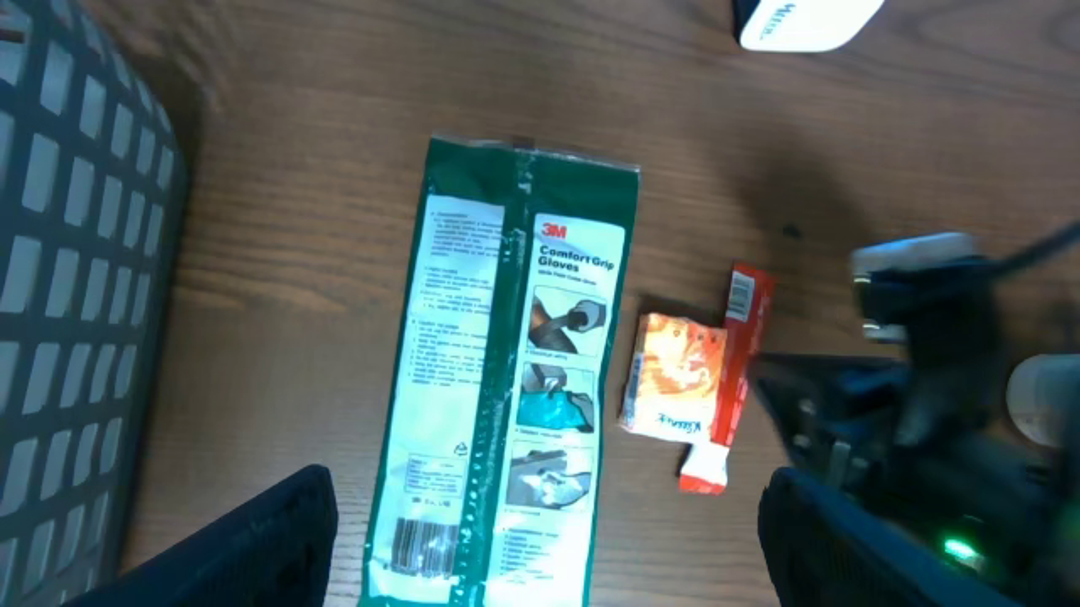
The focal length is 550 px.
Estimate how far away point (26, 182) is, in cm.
18.4
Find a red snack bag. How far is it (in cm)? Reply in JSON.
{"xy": [702, 479], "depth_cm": 35.5}
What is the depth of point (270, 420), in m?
0.324
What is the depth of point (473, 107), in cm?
36.3
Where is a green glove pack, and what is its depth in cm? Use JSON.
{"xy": [481, 528], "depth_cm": 32.3}
